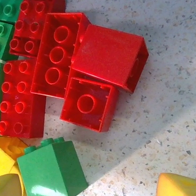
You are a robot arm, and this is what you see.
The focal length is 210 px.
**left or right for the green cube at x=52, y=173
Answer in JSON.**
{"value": "left"}

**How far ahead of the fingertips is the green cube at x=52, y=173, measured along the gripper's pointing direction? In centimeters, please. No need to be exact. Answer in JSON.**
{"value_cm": 3}

